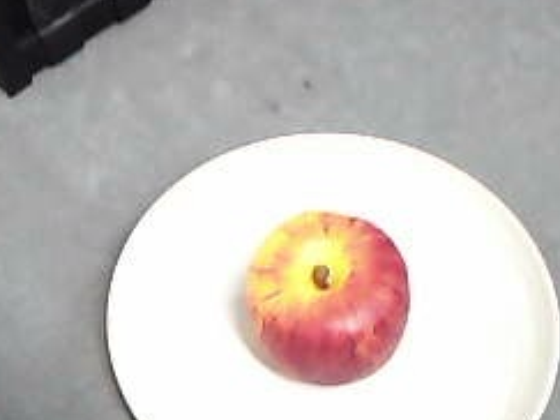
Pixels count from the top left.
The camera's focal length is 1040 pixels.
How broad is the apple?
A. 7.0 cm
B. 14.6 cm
A.
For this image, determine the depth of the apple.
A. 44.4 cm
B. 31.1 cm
A.
